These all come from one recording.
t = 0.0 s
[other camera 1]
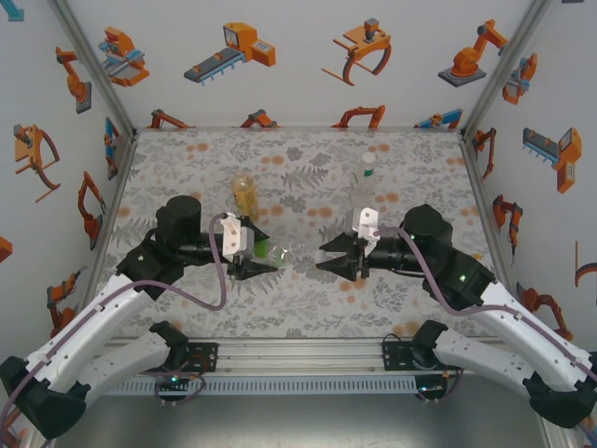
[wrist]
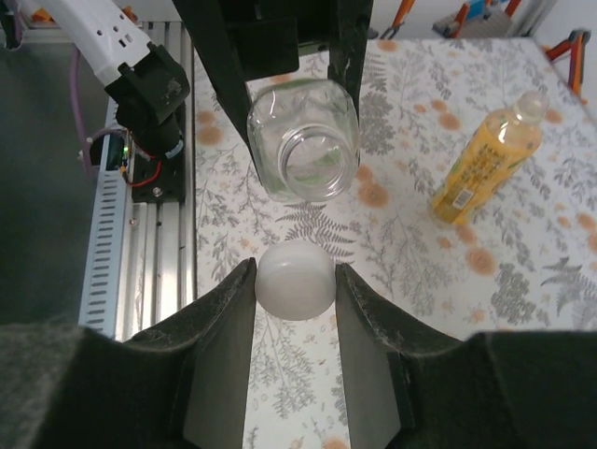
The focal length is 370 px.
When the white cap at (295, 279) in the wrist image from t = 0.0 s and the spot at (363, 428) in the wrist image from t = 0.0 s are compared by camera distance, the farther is the white cap at (295, 279) in the wrist image from t = 0.0 s.
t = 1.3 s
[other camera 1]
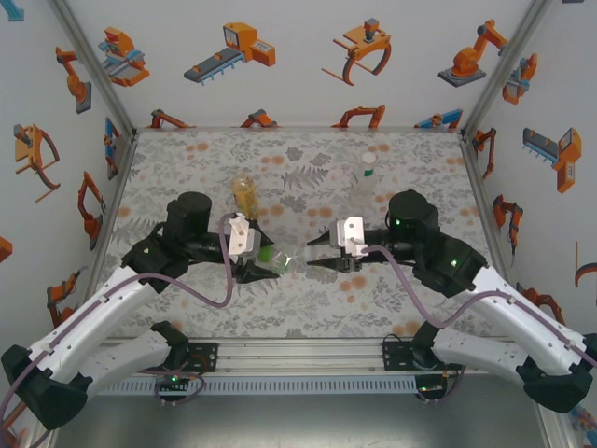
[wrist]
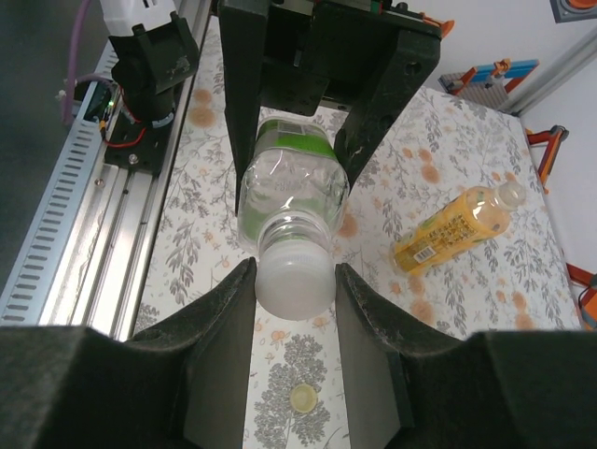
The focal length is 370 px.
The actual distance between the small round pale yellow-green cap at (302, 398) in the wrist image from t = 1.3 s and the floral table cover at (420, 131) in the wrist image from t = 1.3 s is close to 52.5 cm.
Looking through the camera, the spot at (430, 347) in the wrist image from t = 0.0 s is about 6.8 cm away.
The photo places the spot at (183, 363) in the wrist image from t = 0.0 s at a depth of 5.6 cm.
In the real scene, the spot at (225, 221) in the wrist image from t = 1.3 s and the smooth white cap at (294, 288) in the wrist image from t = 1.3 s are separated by 36.7 cm, point to point.
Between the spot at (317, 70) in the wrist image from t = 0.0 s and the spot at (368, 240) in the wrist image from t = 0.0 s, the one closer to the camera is the spot at (368, 240) in the wrist image from t = 0.0 s.
